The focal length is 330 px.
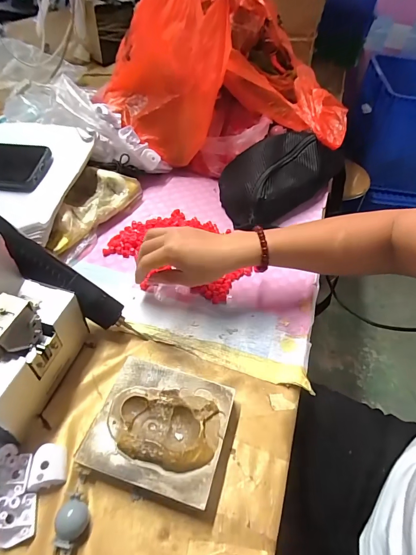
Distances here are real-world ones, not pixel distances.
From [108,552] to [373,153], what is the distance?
144.6cm

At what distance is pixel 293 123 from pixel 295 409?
56.5cm

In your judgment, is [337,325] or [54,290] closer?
[54,290]

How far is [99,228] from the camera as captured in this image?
0.51m

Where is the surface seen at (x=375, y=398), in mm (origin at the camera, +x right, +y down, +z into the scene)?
(555, 402, 1103)

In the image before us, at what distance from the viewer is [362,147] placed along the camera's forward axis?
4.219 feet

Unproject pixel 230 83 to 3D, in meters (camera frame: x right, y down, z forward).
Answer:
(0.042, -0.365, 0.621)

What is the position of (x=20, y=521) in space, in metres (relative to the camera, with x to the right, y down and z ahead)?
(-0.149, 0.194, 0.271)

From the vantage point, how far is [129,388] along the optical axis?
0.32 m

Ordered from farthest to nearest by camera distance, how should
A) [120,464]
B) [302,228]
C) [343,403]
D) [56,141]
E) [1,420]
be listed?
1. [56,141]
2. [343,403]
3. [302,228]
4. [1,420]
5. [120,464]

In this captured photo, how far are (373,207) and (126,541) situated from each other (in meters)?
1.38

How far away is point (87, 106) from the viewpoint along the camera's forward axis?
53.8cm

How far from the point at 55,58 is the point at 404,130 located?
48.09 inches

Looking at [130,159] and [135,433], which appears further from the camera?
[130,159]

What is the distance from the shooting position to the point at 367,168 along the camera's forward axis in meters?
1.32

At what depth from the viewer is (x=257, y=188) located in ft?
1.66

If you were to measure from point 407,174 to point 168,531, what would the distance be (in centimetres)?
146.7

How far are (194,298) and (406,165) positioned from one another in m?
1.28

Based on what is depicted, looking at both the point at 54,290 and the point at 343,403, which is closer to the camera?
the point at 54,290

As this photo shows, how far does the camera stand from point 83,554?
0.26 meters

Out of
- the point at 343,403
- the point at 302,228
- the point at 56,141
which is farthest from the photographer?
the point at 56,141

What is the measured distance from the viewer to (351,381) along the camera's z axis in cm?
113.7

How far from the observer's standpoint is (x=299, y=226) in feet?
1.27
